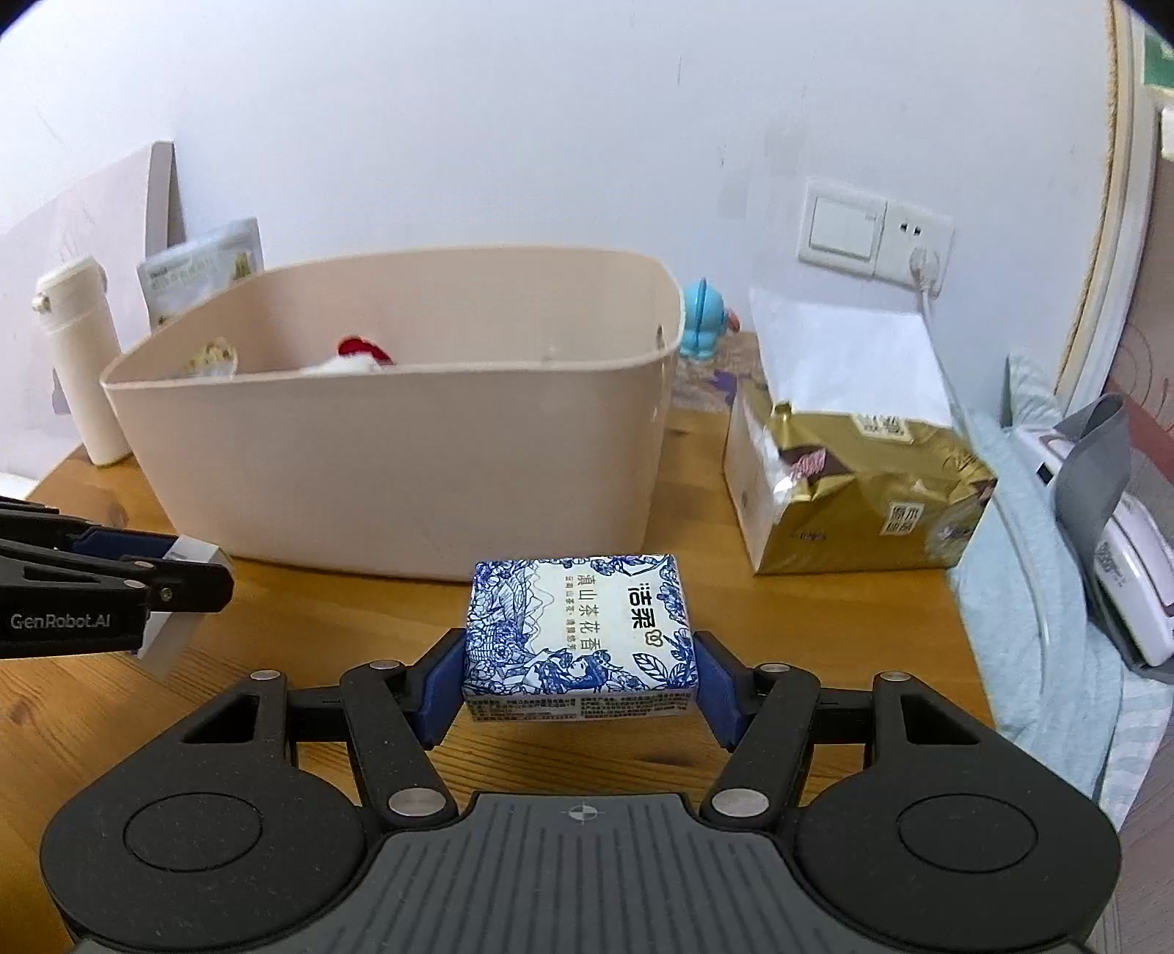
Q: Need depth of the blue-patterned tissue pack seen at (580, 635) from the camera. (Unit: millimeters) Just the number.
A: 128
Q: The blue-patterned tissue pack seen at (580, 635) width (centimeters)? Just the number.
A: 5.4
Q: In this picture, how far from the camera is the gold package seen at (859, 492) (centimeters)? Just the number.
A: 22.6
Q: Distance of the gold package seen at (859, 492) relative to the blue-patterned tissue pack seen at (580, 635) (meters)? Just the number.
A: 0.165
